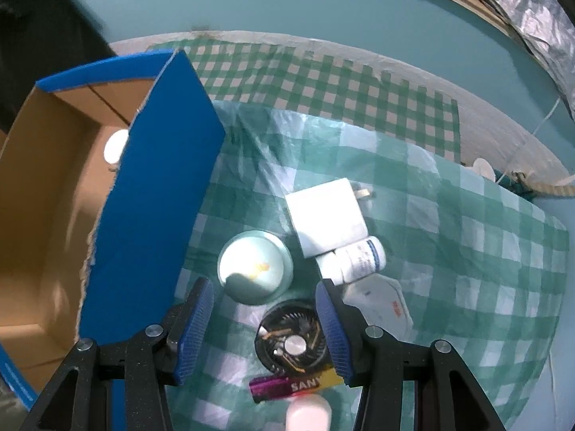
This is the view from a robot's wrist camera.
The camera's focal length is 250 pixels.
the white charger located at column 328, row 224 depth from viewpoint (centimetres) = 16.8
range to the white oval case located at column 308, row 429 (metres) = 0.139
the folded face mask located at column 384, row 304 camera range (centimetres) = 15.7
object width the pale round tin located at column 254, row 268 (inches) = 1.7
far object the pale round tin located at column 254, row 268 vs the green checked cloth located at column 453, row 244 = green checked cloth
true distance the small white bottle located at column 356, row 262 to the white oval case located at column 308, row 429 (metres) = 0.139
